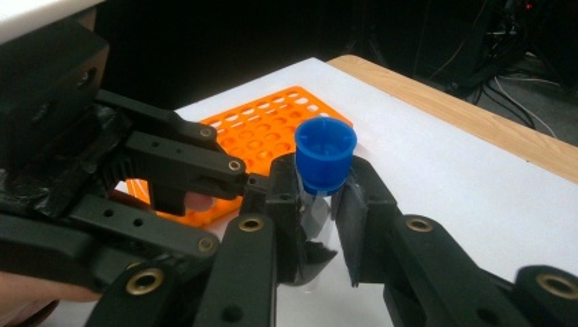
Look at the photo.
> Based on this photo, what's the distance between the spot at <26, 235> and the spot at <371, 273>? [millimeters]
It's about 104mm.
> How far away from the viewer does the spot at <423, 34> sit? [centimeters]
The spot at <423, 34> sits about 137.2cm away.
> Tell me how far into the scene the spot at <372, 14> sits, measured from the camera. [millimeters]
Somewhere near 1449mm.
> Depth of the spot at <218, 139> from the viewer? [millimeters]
Its depth is about 338mm.
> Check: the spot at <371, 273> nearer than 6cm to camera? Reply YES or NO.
NO
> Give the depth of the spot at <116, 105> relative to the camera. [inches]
Around 5.3in.
